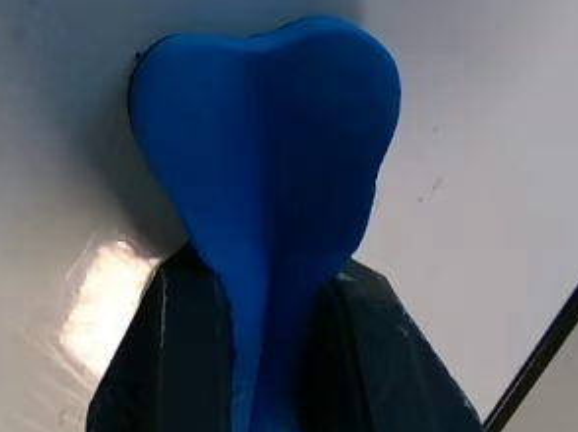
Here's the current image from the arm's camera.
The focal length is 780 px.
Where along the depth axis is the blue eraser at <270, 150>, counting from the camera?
10.3 cm
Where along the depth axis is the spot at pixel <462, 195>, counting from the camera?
13.3 cm
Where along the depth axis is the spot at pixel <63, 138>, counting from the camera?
11.0 cm
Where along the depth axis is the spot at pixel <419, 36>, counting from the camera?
11.8 cm
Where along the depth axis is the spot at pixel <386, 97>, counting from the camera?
10.2 cm
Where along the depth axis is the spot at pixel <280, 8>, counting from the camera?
11.1 cm
